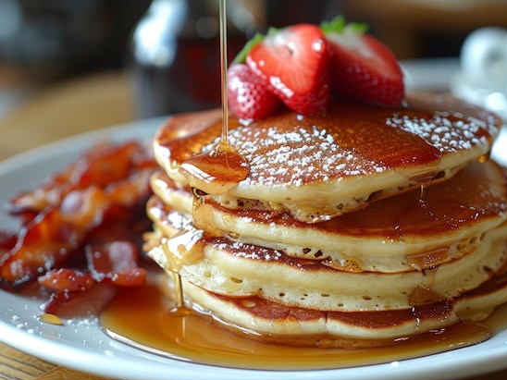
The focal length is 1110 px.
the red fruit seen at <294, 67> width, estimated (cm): 2.3
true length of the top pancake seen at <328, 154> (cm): 10.5
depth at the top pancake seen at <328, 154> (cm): 34.5
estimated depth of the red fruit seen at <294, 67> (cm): 37.3
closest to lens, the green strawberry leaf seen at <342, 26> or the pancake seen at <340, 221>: pancake
